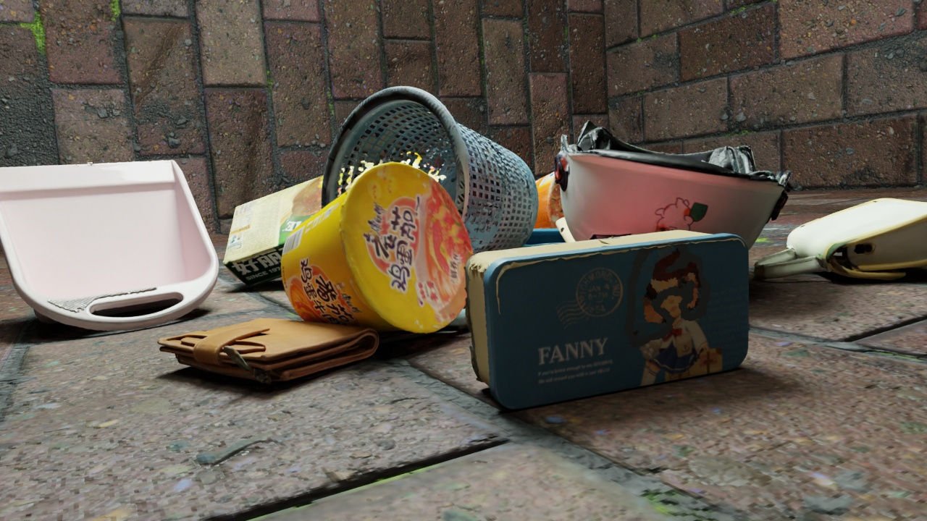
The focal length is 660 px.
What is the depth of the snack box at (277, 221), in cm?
92.8
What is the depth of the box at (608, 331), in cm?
40.0
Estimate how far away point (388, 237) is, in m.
0.499
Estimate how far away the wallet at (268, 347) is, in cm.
49.5
